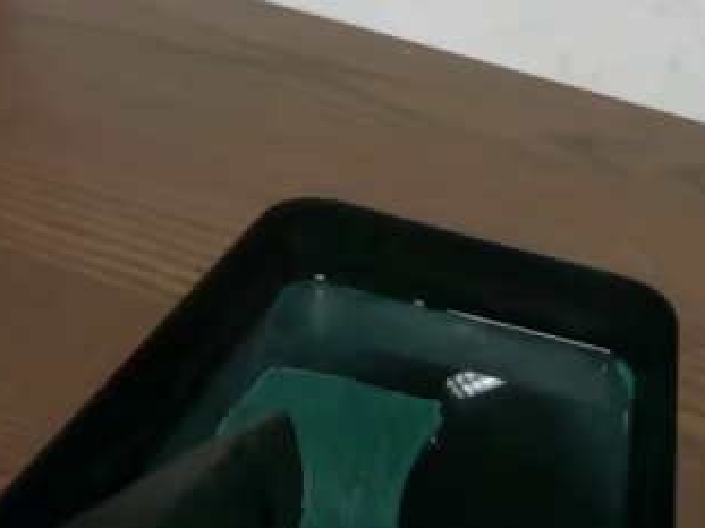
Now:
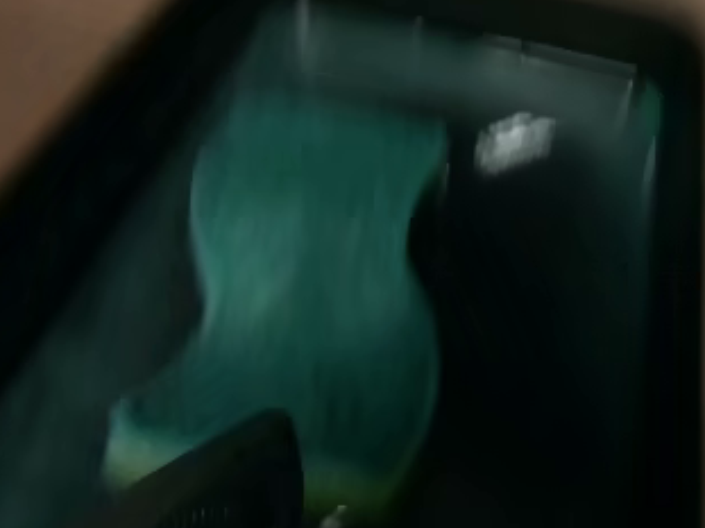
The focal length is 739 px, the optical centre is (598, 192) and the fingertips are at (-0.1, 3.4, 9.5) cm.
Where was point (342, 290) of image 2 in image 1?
out of view
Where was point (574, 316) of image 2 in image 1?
out of view
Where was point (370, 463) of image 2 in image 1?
out of view
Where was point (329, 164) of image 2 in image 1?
[337, 436]
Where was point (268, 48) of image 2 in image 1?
[284, 321]
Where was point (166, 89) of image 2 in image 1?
[193, 357]
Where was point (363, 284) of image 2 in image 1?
out of view
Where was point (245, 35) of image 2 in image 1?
[266, 308]
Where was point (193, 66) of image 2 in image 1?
[219, 336]
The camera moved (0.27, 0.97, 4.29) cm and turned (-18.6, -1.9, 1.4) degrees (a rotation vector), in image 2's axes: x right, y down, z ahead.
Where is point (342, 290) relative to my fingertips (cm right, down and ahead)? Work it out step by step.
Same point in image 1: out of view, so can't triangulate
Depth ~ 20.9 cm
Right of the camera = (x - centre x) * depth / focal length = (342 - 598) * 20.9 / 739 = -7.2 cm
Down from the camera = (y - centre y) * depth / focal length = (290 - 192) * 20.9 / 739 = 2.8 cm
From the fingertips = (right, down, depth) - fingertips = (-7.2, 2.8, 20.9) - (-0.1, 3.4, 9.5) = (-7.1, -0.6, 11.4) cm
Would the fingertips close on that exact spot? no
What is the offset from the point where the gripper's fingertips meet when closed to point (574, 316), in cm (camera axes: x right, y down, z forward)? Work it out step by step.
Same point in image 1: out of view, so can't triangulate
Depth ~ 25.2 cm
Right of the camera = (x - centre x) * depth / focal length = (574 - 598) * 25.2 / 739 = -0.8 cm
Down from the camera = (y - centre y) * depth / focal length = (316 - 192) * 25.2 / 739 = 4.2 cm
From the fingertips = (right, down, depth) - fingertips = (-0.8, 4.2, 25.2) - (-0.1, 3.4, 9.5) = (-0.7, 0.8, 15.7) cm
Would the fingertips close on that exact spot? no
